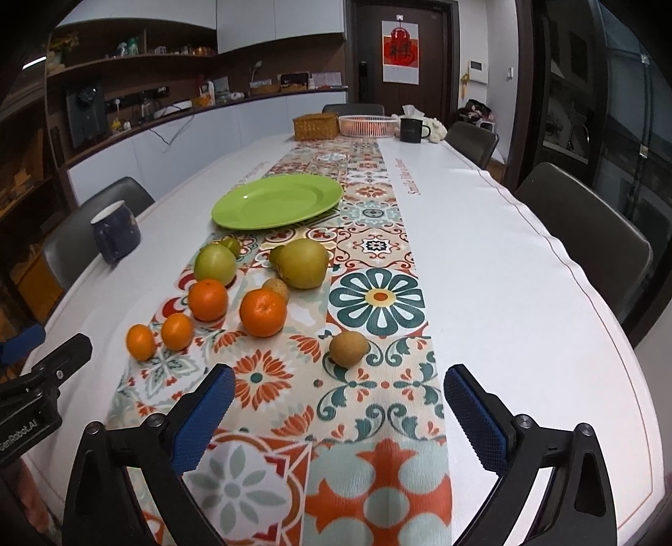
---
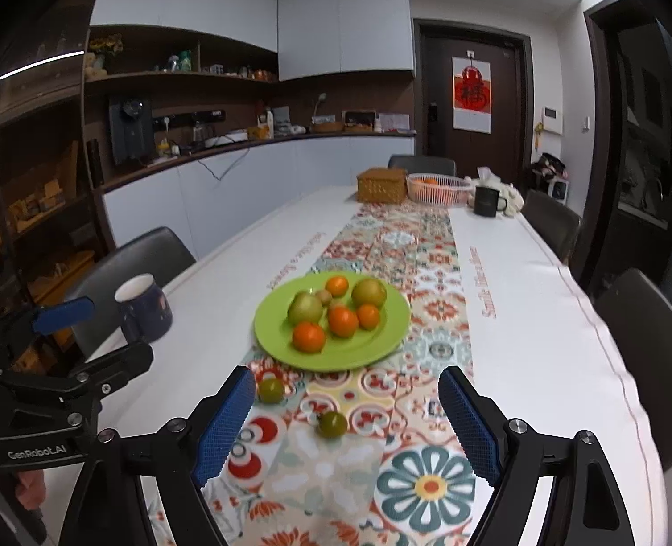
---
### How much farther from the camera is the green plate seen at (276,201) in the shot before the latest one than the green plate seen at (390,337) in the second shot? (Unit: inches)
3.5 in

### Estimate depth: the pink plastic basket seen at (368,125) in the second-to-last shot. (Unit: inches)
~33.0 in

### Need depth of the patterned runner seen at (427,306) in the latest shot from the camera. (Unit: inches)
~16.0 in

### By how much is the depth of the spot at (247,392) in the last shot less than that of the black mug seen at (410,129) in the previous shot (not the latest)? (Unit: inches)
27.2 in

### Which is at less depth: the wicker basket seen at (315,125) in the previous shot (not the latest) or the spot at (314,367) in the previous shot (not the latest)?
the spot at (314,367) in the previous shot (not the latest)

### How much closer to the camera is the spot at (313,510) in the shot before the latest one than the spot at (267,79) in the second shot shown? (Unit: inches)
64.1 in

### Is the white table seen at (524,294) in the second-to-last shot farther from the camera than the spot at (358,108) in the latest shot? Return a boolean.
false

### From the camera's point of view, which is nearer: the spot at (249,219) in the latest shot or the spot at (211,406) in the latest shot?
the spot at (211,406) in the latest shot

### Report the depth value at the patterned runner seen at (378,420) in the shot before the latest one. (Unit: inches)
~6.3 in

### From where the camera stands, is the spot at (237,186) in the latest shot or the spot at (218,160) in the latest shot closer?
the spot at (218,160) in the latest shot

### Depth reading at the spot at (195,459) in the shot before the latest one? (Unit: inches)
~2.5 in

